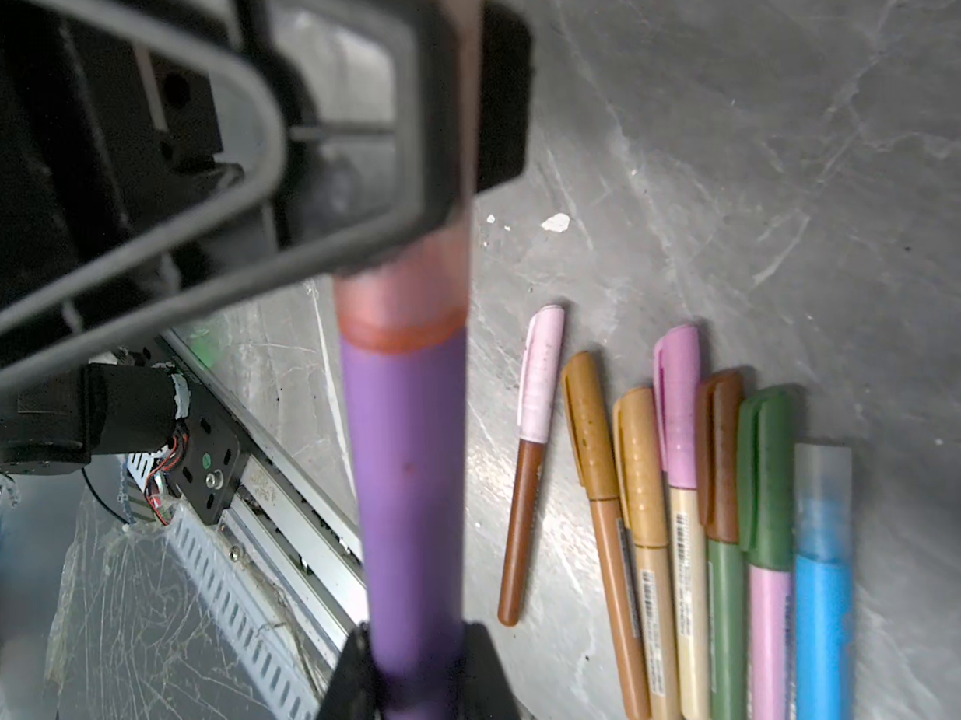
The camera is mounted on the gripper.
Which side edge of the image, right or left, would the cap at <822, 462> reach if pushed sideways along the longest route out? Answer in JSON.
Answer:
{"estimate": "left"}
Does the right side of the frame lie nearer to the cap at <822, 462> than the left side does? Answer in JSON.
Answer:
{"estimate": "yes"}
